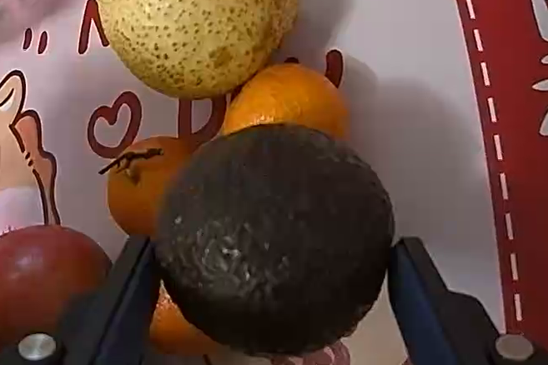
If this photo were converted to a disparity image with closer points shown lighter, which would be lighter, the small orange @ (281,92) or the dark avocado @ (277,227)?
the dark avocado
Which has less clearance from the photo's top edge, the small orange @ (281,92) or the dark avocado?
the small orange
